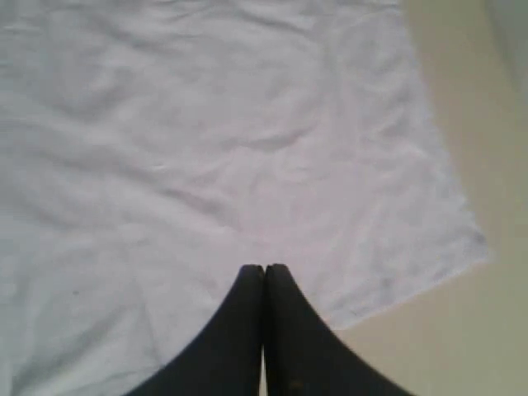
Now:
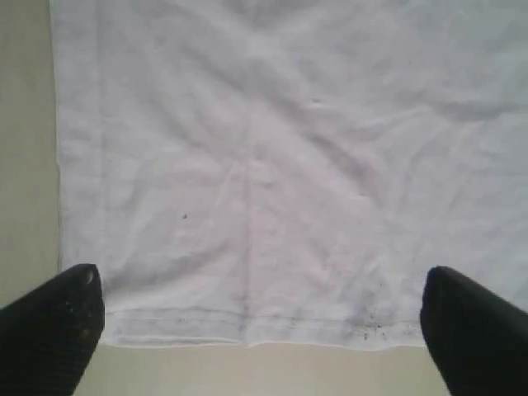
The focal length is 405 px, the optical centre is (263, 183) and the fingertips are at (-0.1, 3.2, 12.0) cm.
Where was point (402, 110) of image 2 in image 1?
[225, 154]
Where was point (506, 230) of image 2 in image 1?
[341, 221]
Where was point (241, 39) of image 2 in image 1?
[79, 133]
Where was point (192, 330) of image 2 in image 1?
out of view
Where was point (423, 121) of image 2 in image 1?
[245, 158]
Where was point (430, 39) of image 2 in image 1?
[225, 99]
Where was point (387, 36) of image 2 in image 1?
[194, 104]
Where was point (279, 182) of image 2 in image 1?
[150, 237]
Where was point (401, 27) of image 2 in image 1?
[202, 95]
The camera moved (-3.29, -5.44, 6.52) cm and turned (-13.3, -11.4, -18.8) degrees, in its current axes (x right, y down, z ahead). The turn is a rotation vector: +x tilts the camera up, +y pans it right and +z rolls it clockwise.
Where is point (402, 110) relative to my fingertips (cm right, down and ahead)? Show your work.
In image 1: (225, 154)
Lens distortion: small
Without the rotation = (225, 154) rotated by (13.3, 11.4, 18.8) degrees = (333, 59)
Disparity in x = 333 - 402 = -69 px
Pixels from centre = 333 - 263 = 70 px
Depth = (focal length * move right - pixels from centre * move ahead) / disparity = (405 * (-3.29) - 70 * 6.52) / (-69) = (-1332.45 - 456.4) / (-69) = -1788.85 / (-69) = 25.9 cm
Right of the camera = (x - centre x) * depth / focal length = (402 - 263) * 25.9 / 405 = 8.9 cm
Down from the camera = (y - centre y) * depth / focal length = (110 - 183) * 25.9 / 405 = -4.7 cm
Offset = (right, down, depth) - fingertips = (8.9, -4.7, 25.9) - (-0.1, 3.2, 12.0) = (9.0, -7.9, 13.9) cm
Between the fingers? no
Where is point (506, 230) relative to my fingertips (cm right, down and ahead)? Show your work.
In image 1: (341, 221)
Lens distortion: small
Without the rotation = (341, 221) rotated by (13.3, 11.4, 18.8) degrees = (426, 166)
Disparity in x = 426 - 506 = -80 px
Pixels from centre = 426 - 263 = 163 px
Depth = (focal length * move right - pixels from centre * move ahead) / disparity = (405 * (-3.29) - 163 * 6.52) / (-80) = (-1332.45 - 1062.76) / (-80) = -2395.21 / (-80) = 29.9 cm
Right of the camera = (x - centre x) * depth / focal length = (506 - 263) * 29.9 / 405 = 17.9 cm
Down from the camera = (y - centre y) * depth / focal length = (230 - 183) * 29.9 / 405 = 3.5 cm
Offset = (right, down, depth) - fingertips = (17.9, 3.5, 29.9) - (-0.1, 3.2, 12.0) = (18.0, 0.3, 17.9) cm
Between the fingers? no
